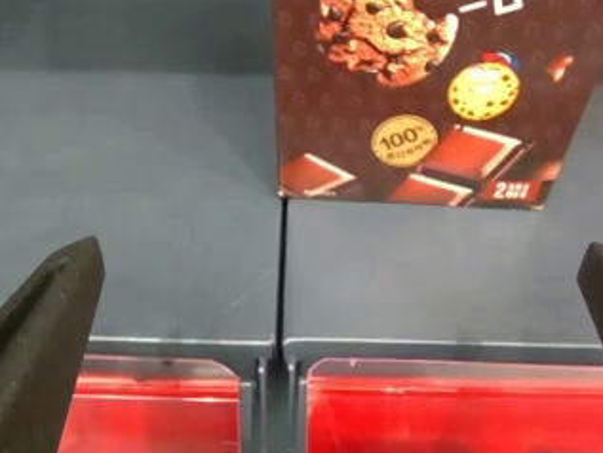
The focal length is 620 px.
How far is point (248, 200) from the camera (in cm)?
22.0
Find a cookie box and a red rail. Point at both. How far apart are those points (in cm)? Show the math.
Cookie box: at (457, 61), depth ≈ 17.7 cm
Red rail: at (457, 433), depth ≈ 17.9 cm
Offset in the image plane ≈ 10.6 cm
Depth offset = 17.9 − 17.7 = 0.2 cm
Distance = √(offset in the image plane² + depth offset²) = √(10.6² + 0.2²) = 10.6 cm
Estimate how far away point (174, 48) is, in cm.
27.6
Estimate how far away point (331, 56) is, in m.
0.177
